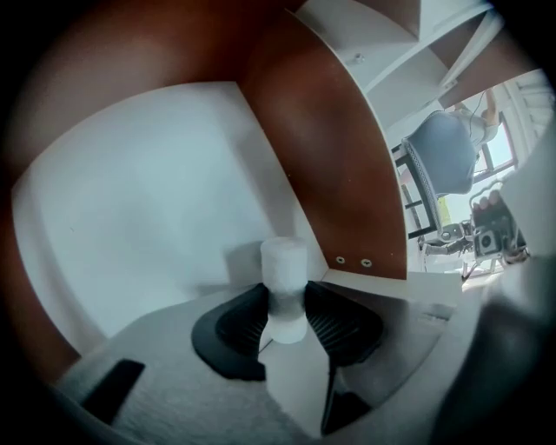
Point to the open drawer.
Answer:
(131, 201)

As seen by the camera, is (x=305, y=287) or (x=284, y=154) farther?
(x=284, y=154)

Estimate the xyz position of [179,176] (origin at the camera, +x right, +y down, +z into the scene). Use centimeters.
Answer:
(-8.0, -3.6, 8.6)

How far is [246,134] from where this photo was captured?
0.405 feet

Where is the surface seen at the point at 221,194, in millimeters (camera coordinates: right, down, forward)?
(-51, -23, 107)

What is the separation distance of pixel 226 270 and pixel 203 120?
14.2cm

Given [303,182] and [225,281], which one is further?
[303,182]

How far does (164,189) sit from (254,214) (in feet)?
0.263

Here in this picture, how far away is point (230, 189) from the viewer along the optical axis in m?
0.112

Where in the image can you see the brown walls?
(321, 175)

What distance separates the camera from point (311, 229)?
0.568 ft

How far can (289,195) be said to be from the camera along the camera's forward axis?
153 millimetres

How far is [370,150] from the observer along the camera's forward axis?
8.1cm

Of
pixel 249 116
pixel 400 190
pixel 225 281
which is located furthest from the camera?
pixel 249 116

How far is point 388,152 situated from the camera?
7.2cm

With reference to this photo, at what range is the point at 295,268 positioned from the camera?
90 millimetres

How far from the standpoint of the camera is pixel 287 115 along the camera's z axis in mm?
109

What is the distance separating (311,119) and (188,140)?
108 mm

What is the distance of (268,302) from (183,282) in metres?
0.070
